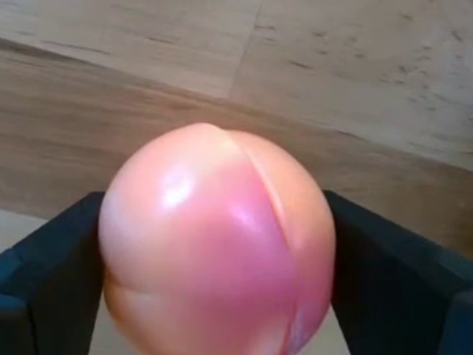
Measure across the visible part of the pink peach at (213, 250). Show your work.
Real size ≈ 4.6 cm
Edges: (100, 250), (334, 250)
Size in the image = 334 - 100 = 234 px
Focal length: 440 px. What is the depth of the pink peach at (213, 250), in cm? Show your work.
Distance from the camera = focal length × real size / size in the image = 440 × 4.6 / 234 = 8.6 cm
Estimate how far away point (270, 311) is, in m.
0.079
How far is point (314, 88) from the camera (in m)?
0.111
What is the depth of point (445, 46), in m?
0.110
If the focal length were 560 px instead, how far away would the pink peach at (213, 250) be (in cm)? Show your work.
Distance from the camera = focal length × real size / size in the image = 560 × 4.6 / 234 = 11.0 cm
